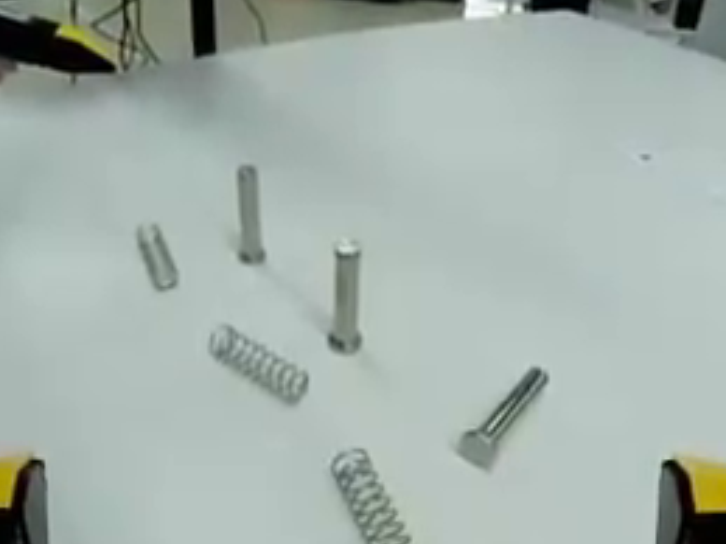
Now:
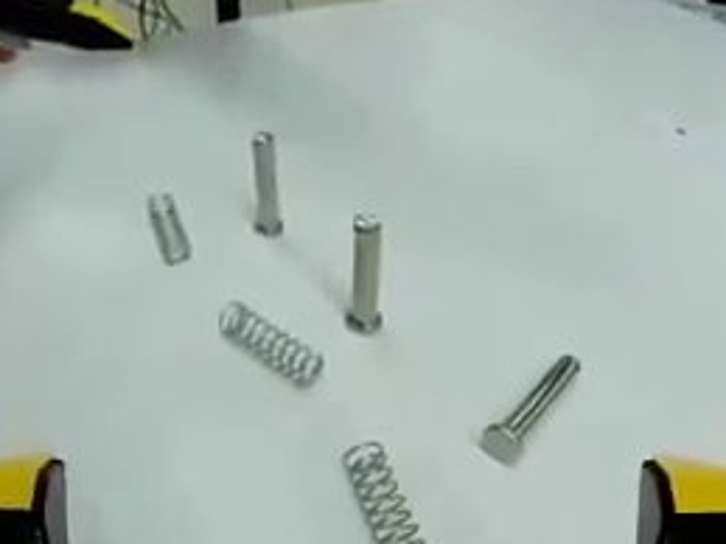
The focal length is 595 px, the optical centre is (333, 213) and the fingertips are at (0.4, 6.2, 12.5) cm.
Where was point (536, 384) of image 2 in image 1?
[508, 394]
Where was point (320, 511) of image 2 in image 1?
[306, 518]
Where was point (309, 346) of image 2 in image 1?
[295, 364]
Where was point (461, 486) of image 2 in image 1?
[440, 489]
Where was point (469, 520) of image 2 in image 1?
[449, 521]
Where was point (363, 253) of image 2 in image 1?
[343, 278]
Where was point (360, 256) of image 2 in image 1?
[340, 280]
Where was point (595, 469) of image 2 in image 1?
[568, 475]
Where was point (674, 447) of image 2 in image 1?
[685, 449]
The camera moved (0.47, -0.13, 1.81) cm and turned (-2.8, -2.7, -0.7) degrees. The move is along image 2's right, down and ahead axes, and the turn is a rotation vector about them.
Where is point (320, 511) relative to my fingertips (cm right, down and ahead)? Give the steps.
Match in image 1: (306, 518)
Lens distortion: noticeable, but triangulation still works here
With the camera's turn undone = (306, 518) rotated by (2.8, 2.7, 0.7) degrees = (331, 482)
Parallax in y = 482 - 511 = -29 px
Pixels from centre = 482 - 213 = 269 px
Depth = (focal length * move down - pixels from centre * move ahead) / parallax = (595 * (-0.13) - 269 * 1.81) / (-29) = (-77.35 - 486.89) / (-29) = -564.24 / (-29) = 19.5 cm
Right of the camera: about -0.4 cm
Down from the camera: about 10.8 cm
Offset = (right, down, depth) - fingertips = (-0.4, 10.8, 19.5) - (0.4, 6.2, 12.5) = (-0.8, 4.6, 7.0) cm
Is that point where the fingertips would close? no
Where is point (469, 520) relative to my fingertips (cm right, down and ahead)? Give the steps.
Match in image 1: (449, 521)
Lens distortion: noticeable, but triangulation still works here
With the camera's turn undone = (449, 521) rotated by (2.8, 2.7, 0.7) degrees = (472, 489)
Parallax in y = 489 - 520 = -31 px
Pixels from centre = 489 - 213 = 276 px
Depth = (focal length * move down - pixels from centre * move ahead) / parallax = (595 * (-0.13) - 276 * 1.81) / (-31) = (-77.35 - 499.56) / (-31) = -576.91 / (-31) = 18.6 cm
Right of the camera: about 4.8 cm
Down from the camera: about 10.8 cm
Offset = (right, down, depth) - fingertips = (4.8, 10.8, 18.6) - (0.4, 6.2, 12.5) = (4.4, 4.6, 6.1) cm
Is that point where the fingertips would close? no
